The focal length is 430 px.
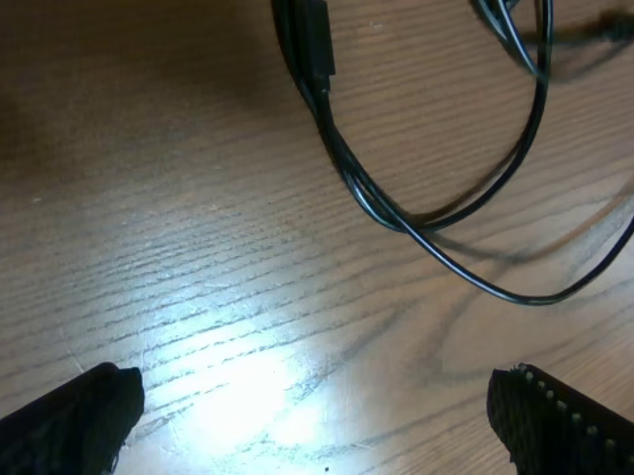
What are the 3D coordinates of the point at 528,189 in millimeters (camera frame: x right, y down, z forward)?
(116, -26, 233)

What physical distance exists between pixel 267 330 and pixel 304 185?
65 mm

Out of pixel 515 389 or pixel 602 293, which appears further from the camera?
pixel 602 293

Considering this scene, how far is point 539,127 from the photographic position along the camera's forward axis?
227 millimetres

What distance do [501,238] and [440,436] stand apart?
119mm

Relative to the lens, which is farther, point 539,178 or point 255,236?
point 539,178

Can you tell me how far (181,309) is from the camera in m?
0.170

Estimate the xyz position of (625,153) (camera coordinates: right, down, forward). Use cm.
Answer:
(18.9, -5.1, 26.0)

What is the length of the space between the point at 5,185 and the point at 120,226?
0.120 ft

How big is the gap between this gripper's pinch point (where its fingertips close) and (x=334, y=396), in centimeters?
12.3

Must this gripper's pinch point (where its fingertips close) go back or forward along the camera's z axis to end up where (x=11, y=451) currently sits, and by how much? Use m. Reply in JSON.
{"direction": "back", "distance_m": 0.034}

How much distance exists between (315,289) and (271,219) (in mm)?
39

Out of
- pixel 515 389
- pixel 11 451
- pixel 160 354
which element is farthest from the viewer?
pixel 160 354

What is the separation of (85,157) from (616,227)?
29.8cm

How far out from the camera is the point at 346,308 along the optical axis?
7.93 inches

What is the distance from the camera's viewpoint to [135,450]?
0.573 feet

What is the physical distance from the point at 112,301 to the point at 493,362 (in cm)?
20.7

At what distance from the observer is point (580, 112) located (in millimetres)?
237

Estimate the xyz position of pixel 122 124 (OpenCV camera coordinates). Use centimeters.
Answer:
(-6.7, -3.9, 14.8)

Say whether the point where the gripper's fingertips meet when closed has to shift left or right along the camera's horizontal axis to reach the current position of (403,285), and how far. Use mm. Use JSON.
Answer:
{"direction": "right", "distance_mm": 43}

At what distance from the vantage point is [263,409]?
0.195 metres

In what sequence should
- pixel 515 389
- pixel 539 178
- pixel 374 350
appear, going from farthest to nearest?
pixel 539 178 > pixel 374 350 > pixel 515 389

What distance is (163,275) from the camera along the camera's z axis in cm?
16.5

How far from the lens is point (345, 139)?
7.21 inches

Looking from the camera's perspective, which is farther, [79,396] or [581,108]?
[581,108]

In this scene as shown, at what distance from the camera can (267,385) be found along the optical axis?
19.3 centimetres

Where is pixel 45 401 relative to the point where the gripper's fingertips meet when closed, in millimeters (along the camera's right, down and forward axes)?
(-46, -6, -22)
